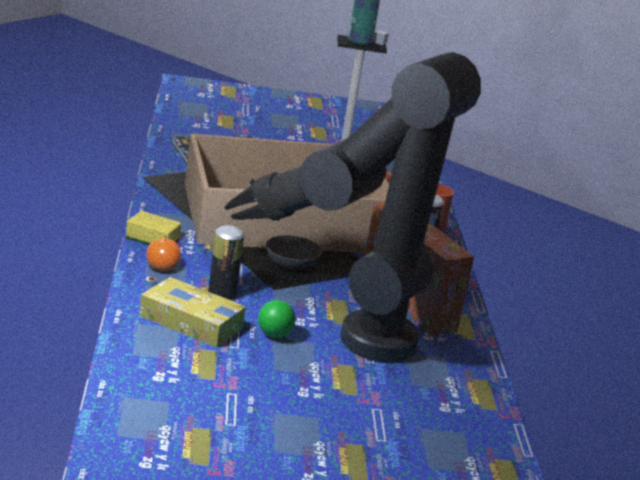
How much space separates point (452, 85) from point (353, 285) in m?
0.407

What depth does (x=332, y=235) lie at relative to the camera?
8.354 feet

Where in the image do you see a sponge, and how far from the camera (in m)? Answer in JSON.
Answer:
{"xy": [151, 228], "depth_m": 2.445}

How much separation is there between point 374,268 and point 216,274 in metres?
0.318

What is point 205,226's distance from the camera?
2485mm

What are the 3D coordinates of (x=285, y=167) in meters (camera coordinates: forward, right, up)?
(2.779, -0.077, 0.162)

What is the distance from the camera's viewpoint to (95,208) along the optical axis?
15.439 feet

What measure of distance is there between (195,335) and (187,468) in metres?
0.377

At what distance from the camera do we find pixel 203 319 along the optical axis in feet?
7.015

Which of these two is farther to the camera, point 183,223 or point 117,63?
point 117,63

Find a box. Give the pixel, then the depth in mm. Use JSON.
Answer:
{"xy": [192, 311], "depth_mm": 2156}

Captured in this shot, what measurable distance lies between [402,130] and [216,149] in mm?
776

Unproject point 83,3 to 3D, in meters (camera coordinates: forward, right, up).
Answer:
(6.837, -1.298, 1.298)

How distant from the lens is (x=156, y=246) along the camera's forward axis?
2342 millimetres

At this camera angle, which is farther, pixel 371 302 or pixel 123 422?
pixel 371 302

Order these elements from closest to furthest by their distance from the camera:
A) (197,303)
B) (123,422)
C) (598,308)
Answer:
1. (123,422)
2. (197,303)
3. (598,308)

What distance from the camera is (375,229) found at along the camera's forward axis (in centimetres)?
242.4

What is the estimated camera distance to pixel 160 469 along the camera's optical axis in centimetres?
180.9

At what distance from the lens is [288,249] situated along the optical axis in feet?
8.221
